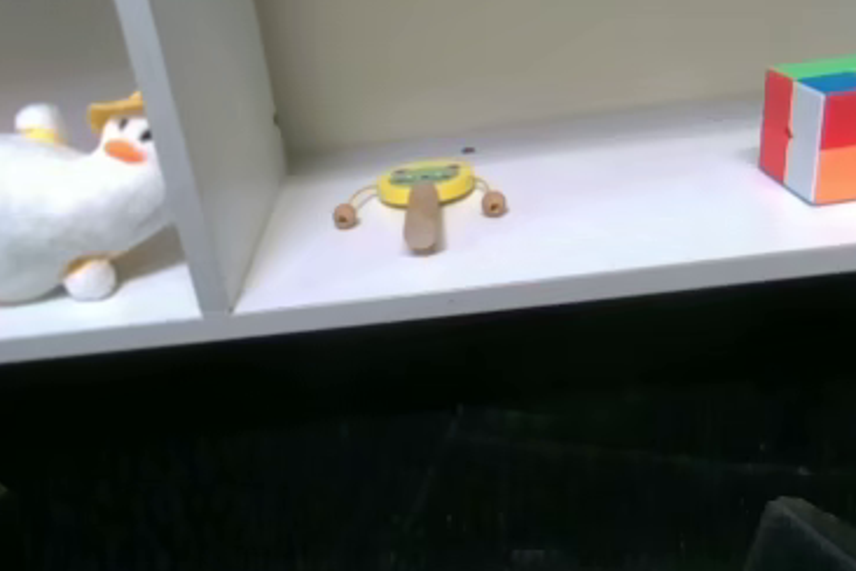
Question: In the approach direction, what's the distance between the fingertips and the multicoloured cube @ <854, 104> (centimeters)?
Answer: 23.3 centimeters or so.

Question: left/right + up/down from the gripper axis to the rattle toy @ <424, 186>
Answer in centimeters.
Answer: It's 1.3 centimeters to the right and 7.1 centimeters down in the gripper's frame.

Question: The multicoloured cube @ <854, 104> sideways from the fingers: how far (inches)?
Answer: Close to 7.3 inches to the right.

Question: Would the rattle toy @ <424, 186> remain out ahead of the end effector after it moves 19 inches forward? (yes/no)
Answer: no

